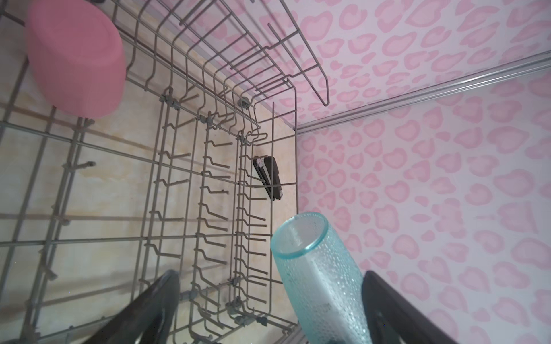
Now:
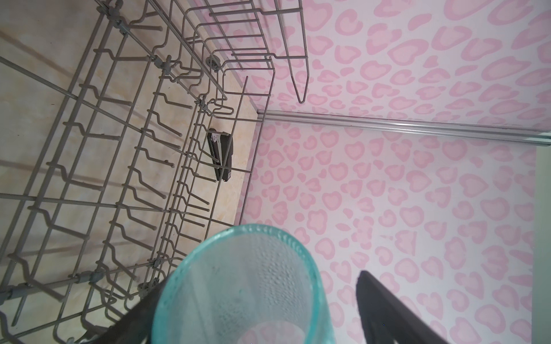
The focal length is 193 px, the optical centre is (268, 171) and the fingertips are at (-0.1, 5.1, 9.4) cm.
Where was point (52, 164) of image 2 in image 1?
[152, 212]
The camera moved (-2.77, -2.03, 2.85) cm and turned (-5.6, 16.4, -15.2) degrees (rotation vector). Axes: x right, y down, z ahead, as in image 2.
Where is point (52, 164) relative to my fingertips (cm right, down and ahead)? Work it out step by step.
Same point in image 1: (152, 212)
Lens distortion: small, but non-square pixels can throw off triangulation
Depth by eye ≈ 20.8 cm
Right of the camera = (x − centre x) × depth / focal length = (52 − 268) × 20.8 / 193 = -23.3 cm
Down from the camera = (y − centre y) × depth / focal length = (164 − 171) × 20.8 / 193 = -0.8 cm
From the fingertips = (right, down, depth) − fingertips = (-23.3, -0.8, 20.8) − (-0.1, 5.1, 9.4) = (-23.2, -5.9, 11.4) cm
Would closing now pinch that exact spot? no
